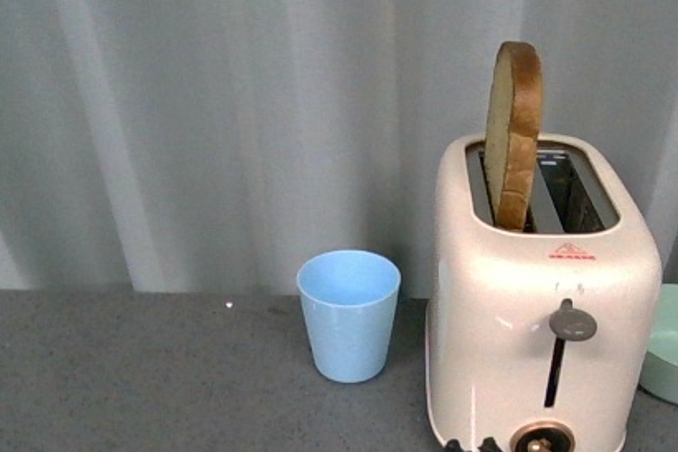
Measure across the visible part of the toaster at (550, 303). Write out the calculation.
Physical size ~ 12.7 cm
Edges: (433, 295), (653, 311)
Size in the image = sqrt((653 - 433)**2 + (311 - 295)**2) = 221 px
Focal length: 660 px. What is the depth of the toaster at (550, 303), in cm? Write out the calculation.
Depth = focal length * physical size / size in the image = 660 * 12.7 / 221 = 37.9 cm
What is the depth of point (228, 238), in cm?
62.2
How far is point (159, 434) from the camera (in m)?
0.471
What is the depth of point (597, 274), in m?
0.352
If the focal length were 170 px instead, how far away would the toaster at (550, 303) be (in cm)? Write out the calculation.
Depth = focal length * physical size / size in the image = 170 * 12.7 / 221 = 9.8 cm
